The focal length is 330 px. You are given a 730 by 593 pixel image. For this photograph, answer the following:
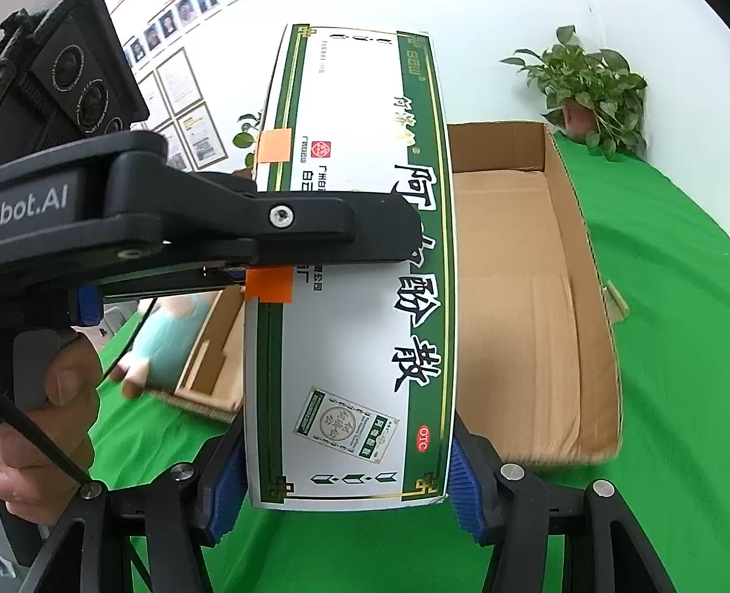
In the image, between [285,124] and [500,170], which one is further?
[500,170]

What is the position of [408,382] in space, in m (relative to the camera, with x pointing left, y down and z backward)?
(-0.013, 0.026, -0.098)

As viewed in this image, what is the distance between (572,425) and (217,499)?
256mm

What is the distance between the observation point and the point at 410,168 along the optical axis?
3.97 inches

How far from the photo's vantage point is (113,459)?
29.4 cm

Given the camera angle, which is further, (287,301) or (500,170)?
(500,170)

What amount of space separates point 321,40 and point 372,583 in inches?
11.86

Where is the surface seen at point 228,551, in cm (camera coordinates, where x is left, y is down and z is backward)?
(10.9, 20.7, -19.7)

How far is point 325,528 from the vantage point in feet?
0.665

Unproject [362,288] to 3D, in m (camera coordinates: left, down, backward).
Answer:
(0.001, -0.002, -0.097)

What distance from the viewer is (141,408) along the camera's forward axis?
0.354m

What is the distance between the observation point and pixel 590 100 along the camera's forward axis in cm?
53.0

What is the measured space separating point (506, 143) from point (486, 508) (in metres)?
0.468

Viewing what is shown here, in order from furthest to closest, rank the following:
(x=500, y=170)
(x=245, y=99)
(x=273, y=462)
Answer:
(x=245, y=99)
(x=500, y=170)
(x=273, y=462)

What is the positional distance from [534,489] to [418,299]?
0.064m

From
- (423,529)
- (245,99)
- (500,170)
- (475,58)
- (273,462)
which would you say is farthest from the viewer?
(245,99)

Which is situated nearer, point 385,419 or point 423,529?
point 385,419

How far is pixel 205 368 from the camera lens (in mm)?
322

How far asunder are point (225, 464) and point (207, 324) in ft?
0.955

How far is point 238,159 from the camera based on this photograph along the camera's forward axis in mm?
1248

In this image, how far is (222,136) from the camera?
1190 millimetres

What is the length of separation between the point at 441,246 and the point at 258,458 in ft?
0.282

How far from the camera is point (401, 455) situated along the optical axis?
0.094 metres
